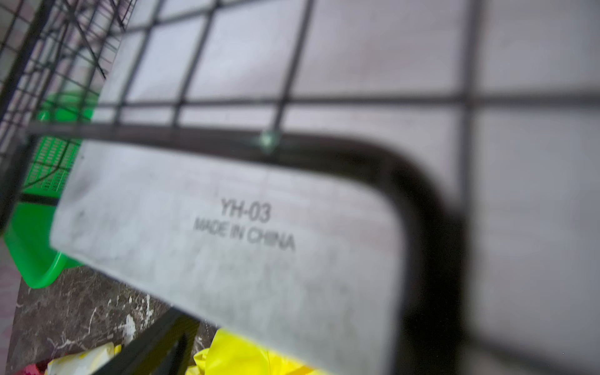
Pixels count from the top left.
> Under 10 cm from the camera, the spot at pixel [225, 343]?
No
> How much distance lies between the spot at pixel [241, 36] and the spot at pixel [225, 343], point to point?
268 mm
